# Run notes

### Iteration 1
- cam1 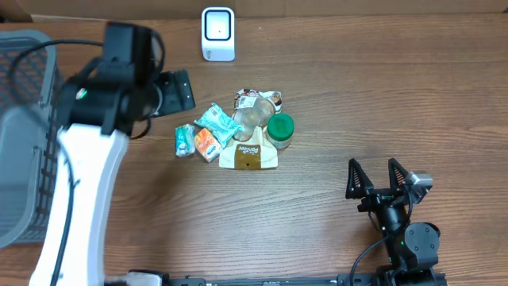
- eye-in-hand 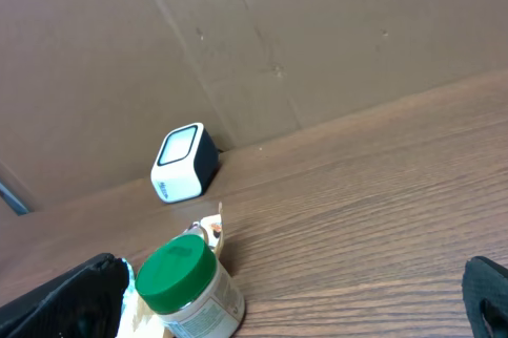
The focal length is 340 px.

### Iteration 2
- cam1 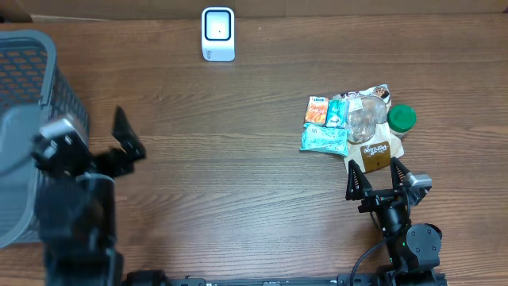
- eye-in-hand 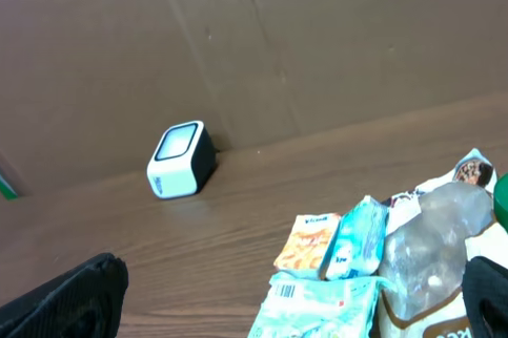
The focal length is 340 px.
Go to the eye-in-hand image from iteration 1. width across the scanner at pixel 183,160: 0.126 m
